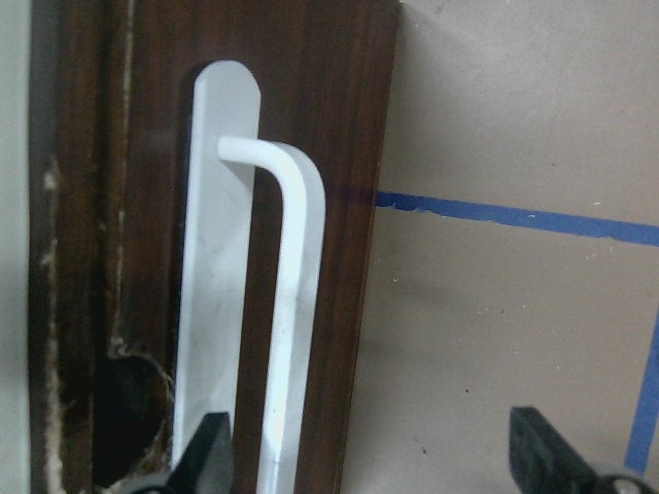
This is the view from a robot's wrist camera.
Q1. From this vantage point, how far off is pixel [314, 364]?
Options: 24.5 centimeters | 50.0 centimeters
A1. 24.5 centimeters

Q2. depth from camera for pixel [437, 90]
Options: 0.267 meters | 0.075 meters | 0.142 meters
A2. 0.267 meters

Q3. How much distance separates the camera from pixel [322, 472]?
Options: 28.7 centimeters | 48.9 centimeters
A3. 28.7 centimeters

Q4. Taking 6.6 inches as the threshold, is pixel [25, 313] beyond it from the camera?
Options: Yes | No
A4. No

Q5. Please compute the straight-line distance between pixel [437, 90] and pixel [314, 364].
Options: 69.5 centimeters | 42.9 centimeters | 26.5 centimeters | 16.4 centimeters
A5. 16.4 centimeters

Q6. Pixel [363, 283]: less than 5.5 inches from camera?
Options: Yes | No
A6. No

